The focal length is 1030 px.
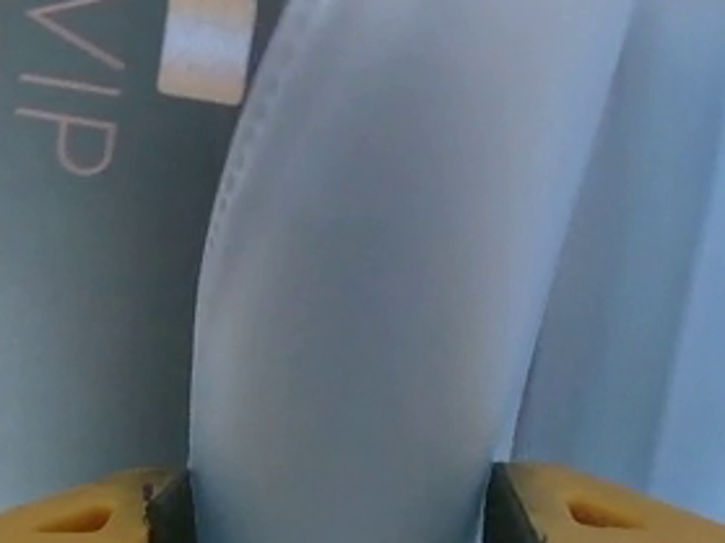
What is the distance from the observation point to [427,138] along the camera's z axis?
0.282 feet

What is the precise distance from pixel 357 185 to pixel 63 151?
0.034 metres

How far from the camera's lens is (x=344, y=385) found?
0.091 meters

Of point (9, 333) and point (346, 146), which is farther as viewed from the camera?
point (9, 333)

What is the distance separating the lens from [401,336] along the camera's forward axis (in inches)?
3.56

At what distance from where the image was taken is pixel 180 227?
0.340 ft

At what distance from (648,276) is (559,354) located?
0.013 m

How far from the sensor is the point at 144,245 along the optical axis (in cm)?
10.5

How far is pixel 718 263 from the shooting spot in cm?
10.8

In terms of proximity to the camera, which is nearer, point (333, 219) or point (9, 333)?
point (333, 219)

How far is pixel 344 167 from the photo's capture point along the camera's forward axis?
87 mm

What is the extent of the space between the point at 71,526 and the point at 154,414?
2.9cm

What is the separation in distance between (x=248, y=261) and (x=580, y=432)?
44 mm

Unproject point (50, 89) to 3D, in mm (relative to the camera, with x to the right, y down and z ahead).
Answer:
(-31, -18, 100)

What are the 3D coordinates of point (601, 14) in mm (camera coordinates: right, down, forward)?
(21, -22, 87)

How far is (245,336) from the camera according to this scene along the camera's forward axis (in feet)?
0.304

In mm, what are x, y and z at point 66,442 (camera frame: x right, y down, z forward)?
(-32, 18, 112)

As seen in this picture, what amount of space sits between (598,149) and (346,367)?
37 millimetres

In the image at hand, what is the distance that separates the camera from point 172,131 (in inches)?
3.98

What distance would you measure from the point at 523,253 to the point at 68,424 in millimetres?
53

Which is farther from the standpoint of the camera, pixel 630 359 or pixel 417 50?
pixel 630 359
